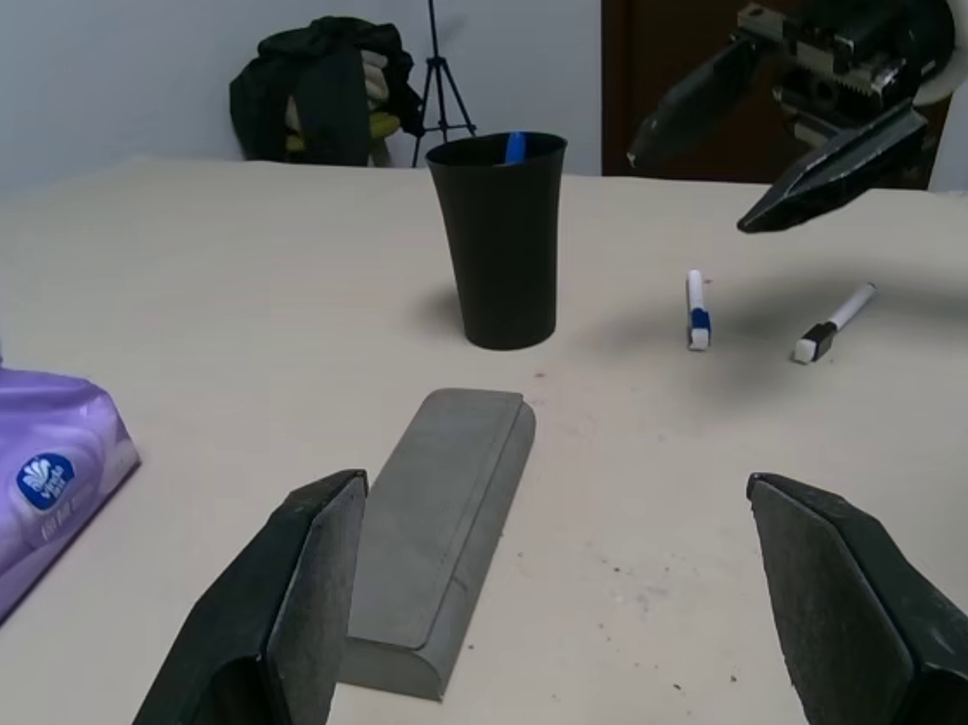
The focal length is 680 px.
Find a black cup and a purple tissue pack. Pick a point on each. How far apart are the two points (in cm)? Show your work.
Black cup: at (497, 206), depth ≈ 36.3 cm
Purple tissue pack: at (35, 449), depth ≈ 28.9 cm
Gap in the image plane ≈ 23.5 cm
Depth gap = 36.3 - 28.9 = 7.4 cm
Total distance = √(gap in the image plane² + depth gap²) = √(23.5² + 7.4²) = 24.6 cm
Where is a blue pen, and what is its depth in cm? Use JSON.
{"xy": [516, 142], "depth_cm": 40.8}
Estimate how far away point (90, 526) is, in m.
0.314
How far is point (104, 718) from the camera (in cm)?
22.7
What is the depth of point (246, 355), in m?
0.448
